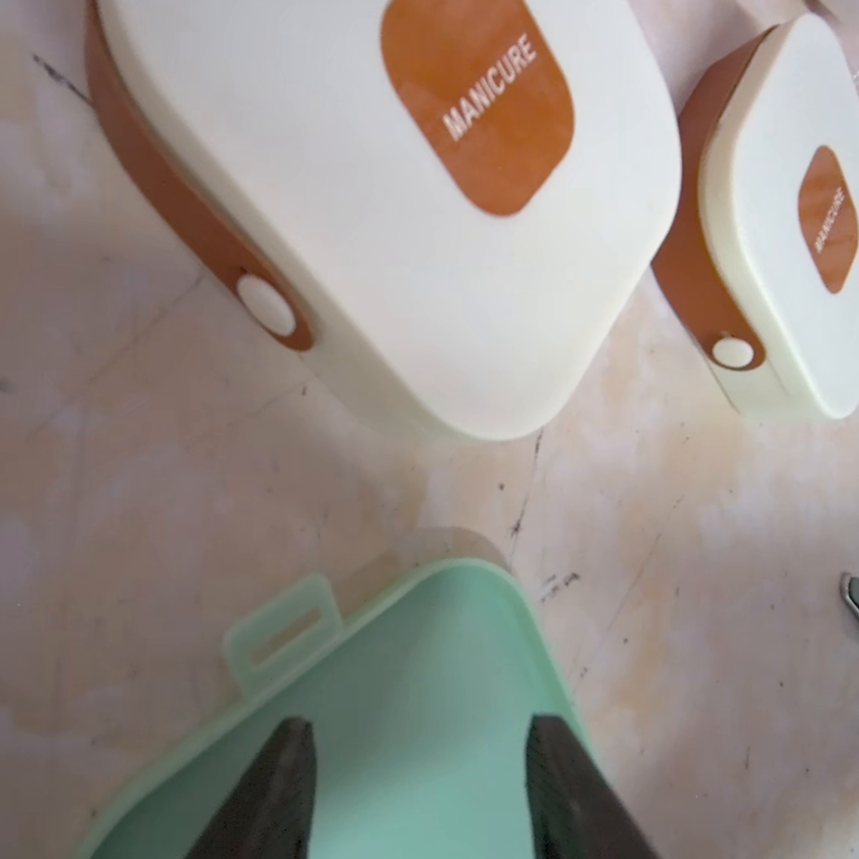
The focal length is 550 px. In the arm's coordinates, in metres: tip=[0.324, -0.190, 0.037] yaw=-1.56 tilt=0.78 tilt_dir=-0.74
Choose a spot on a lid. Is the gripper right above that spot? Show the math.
Lid: at (388, 672)
Spot straight below the gripper: (363, 709)
Error right in the picture ≈ 0.005 m
Error up in the picture ≈ 0.006 m
Picture right, in the arm's axes = (cos(yaw), sin(yaw)) = (cos(-1.56), sin(-1.56)) = (0.011, -1.000)
Picture up, in the arm's axes = (-sin(yaw), cos(yaw)) = (1.000, 0.011)
Move = error right * picture right + error up * picture up = 0.005 * (0.011, -1.000) + 0.006 * (1.000, 0.011) = (0.006, -0.005) m
New position = tip + move = (0.324, -0.190) + (0.006, -0.005) = (0.330, -0.195) m
Distance to move = sqrt(0.006^2 + (-0.005)^2) = 0.008 m
Lined up (within 0.02 m)? 0.008 < 0.02, so yes
